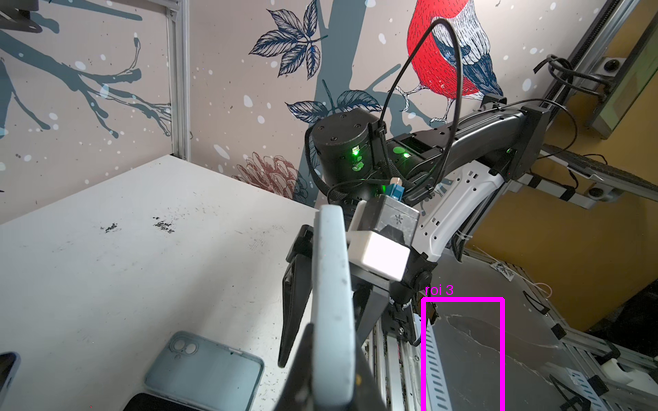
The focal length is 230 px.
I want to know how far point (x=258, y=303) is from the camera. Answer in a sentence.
From the viewpoint of this photo, point (x=258, y=303) is 44.9 centimetres away.
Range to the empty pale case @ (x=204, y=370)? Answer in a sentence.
The camera sees the empty pale case @ (x=204, y=370) at a depth of 33.8 centimetres.
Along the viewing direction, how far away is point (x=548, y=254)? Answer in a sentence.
The scene depth at point (x=548, y=254) is 82.0 centimetres.
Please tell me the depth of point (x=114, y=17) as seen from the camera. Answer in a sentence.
The photo places point (x=114, y=17) at a depth of 51.6 centimetres.
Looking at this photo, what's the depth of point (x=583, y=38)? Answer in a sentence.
The camera sees point (x=583, y=38) at a depth of 53.4 centimetres.
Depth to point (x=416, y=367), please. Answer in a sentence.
Point (x=416, y=367) sits 44.0 centimetres from the camera.
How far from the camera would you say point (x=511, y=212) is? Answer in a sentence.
Point (x=511, y=212) has a depth from the camera of 78.2 centimetres.
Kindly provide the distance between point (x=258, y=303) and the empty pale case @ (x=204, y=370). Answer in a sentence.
The estimated distance from the empty pale case @ (x=204, y=370) to point (x=258, y=303) is 12.8 centimetres.
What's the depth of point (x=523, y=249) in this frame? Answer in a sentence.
In camera coordinates, point (x=523, y=249) has a depth of 83.2 centimetres.
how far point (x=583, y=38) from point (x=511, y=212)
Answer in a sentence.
The Euclidean distance from point (x=583, y=38) to point (x=511, y=212) measures 46.1 centimetres.
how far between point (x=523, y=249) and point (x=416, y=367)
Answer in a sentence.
The 3D distance between point (x=523, y=249) and point (x=416, y=367) comes to 67.6 centimetres.
